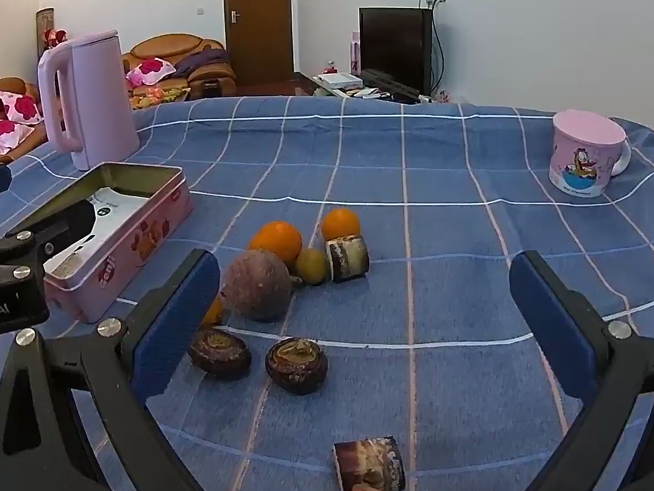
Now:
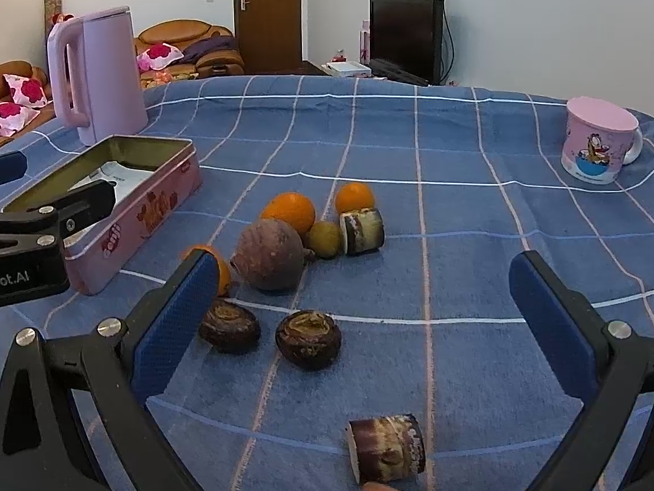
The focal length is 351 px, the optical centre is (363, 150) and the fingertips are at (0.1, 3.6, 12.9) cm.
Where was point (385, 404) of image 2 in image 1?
[369, 426]
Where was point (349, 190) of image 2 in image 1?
[334, 217]
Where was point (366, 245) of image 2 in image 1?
[352, 272]
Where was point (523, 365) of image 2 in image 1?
[503, 387]
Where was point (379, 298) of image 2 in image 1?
[364, 324]
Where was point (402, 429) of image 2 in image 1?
[382, 452]
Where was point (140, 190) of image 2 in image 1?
[133, 220]
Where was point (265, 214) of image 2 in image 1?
[252, 245]
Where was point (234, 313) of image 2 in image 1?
[226, 342]
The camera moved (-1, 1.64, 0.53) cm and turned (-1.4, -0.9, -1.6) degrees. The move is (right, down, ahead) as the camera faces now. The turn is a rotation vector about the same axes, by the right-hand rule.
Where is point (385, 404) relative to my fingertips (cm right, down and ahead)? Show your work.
Same point in image 1: (369, 426)
Lens distortion: too large to triangulate
Estimated depth ~ 15.1 cm
Right of the camera ~ 1.2 cm
Down from the camera ~ 13.5 cm
Offset = (right, down, depth) - fingertips = (1.2, 13.5, 15.1) - (0.1, 3.6, 12.9) = (1.1, 9.9, 2.2) cm
Would closing now pinch that exact spot? no
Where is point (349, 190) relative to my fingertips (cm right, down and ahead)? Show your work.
Same point in image 1: (334, 217)
Lens distortion: too large to triangulate
Estimated depth ~ 30.3 cm
Right of the camera = (x - centre x) * depth / focal length = (349 - 363) * 30.3 / 351 = -1.2 cm
Down from the camera = (y - centre y) * depth / focal length = (190 - 150) * 30.3 / 351 = 3.5 cm
Offset = (right, down, depth) - fingertips = (-1.2, 3.5, 30.3) - (0.1, 3.6, 12.9) = (-1.3, -0.1, 17.4) cm
Would closing now pinch that exact spot? no
